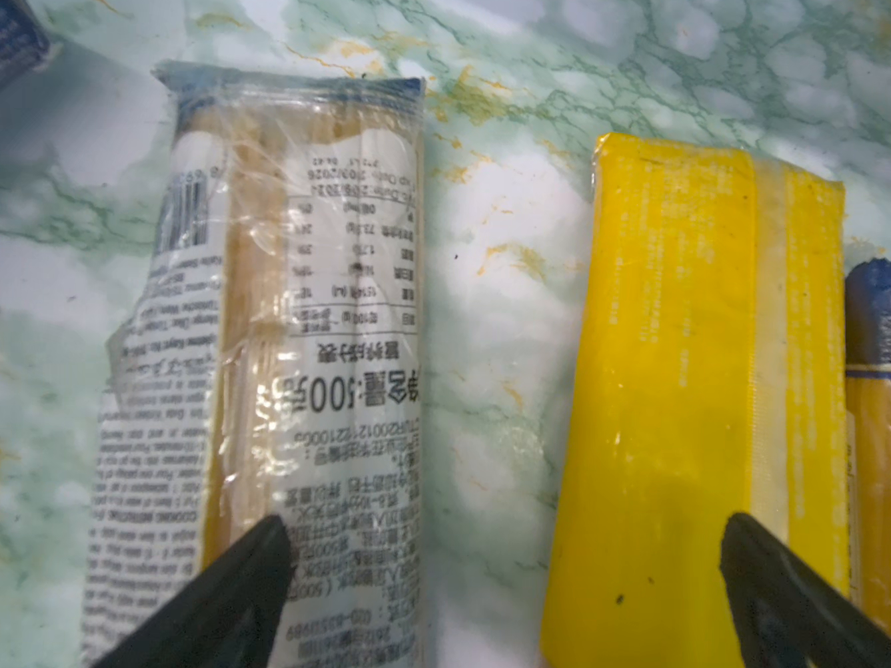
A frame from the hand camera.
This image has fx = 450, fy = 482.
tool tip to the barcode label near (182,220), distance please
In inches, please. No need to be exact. ~4 inches.
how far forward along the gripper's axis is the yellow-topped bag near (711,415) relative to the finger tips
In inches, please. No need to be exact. ~1 inch.
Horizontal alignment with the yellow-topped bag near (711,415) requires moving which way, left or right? Right.
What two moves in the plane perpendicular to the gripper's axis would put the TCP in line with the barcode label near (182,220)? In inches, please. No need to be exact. Shift 3 inches to the left and 2 inches up.
